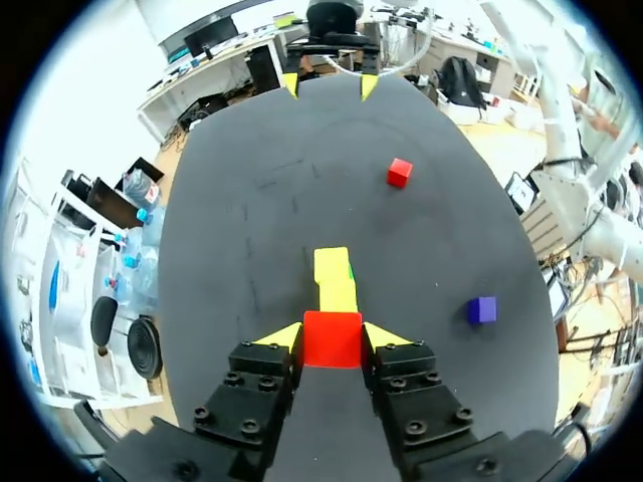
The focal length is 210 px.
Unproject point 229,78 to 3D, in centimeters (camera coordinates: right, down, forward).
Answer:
(-137.9, -226.2, 194.4)

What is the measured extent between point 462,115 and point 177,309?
2124 millimetres

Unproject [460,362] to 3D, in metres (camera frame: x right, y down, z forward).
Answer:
(0.170, 0.153, 0.209)

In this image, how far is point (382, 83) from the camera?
45.5 cm

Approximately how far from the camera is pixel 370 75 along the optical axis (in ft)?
0.679

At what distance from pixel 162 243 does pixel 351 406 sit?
44.5 cm

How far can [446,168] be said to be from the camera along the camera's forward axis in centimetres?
32.3

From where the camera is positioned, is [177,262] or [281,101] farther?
[281,101]

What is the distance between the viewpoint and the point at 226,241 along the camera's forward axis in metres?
0.315

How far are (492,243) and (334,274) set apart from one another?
10.45 inches

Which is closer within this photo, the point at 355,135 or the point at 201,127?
the point at 355,135

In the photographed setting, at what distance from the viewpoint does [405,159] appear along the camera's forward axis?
338 millimetres

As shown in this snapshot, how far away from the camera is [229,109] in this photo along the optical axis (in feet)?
1.621

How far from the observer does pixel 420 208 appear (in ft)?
0.980

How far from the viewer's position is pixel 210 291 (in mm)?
285

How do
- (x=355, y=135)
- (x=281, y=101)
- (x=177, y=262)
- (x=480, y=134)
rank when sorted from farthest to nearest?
(x=480, y=134) → (x=281, y=101) → (x=355, y=135) → (x=177, y=262)

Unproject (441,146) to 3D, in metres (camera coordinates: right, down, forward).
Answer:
(0.219, -0.198, 0.345)

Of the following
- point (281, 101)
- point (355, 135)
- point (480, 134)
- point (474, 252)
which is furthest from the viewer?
point (480, 134)

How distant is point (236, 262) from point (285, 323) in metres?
0.121

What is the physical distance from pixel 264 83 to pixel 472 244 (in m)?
2.417

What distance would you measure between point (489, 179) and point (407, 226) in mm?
219

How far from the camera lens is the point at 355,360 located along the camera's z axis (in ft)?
0.323

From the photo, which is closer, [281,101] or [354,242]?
[354,242]
